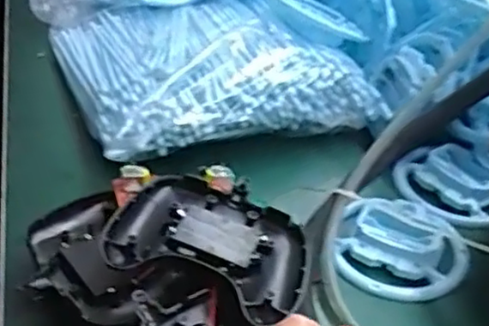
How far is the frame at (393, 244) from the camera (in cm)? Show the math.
Edges: (332, 252), (469, 252)
Physical size ≈ 9.9 cm
Size in pixels = 469 - 332 = 137 px
Focal length ≈ 660 px
Depth = focal length × physical size / size in pixels = 660 × 9.9 / 137 = 47.7 cm
